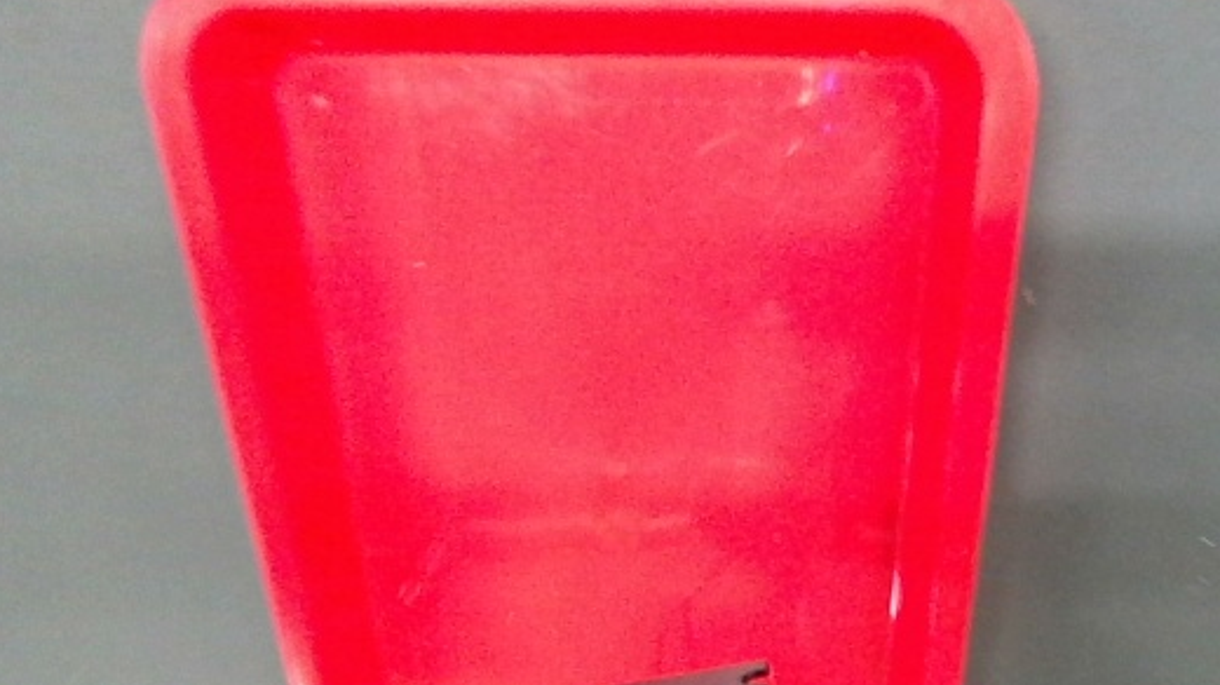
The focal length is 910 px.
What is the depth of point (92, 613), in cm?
40.5
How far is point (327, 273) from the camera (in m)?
0.325
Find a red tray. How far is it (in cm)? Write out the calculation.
Location: (604, 270)
Edge pixels: (221, 390), (998, 390)
Size in pixels = 998 - 221 = 777 px
Physical size ~ 26.6 cm
Distance from the camera = focal length * physical size / size in pixels = 910 * 26.6 / 777 = 31.2 cm
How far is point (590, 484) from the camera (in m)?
0.350
